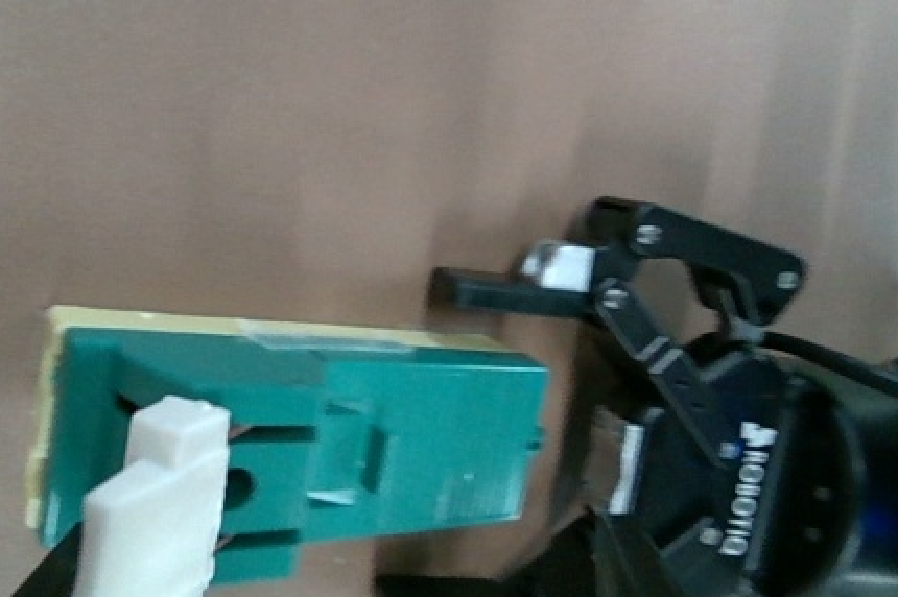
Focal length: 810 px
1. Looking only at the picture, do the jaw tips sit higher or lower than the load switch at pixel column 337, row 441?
In the picture, the jaw tips appear lower than the load switch at pixel column 337, row 441.
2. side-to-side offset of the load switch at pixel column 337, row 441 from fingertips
0.6 cm to the left.
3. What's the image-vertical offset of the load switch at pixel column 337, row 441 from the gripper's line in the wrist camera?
You need 1.3 cm up.
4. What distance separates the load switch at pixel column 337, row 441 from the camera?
Depth: 17.8 cm.
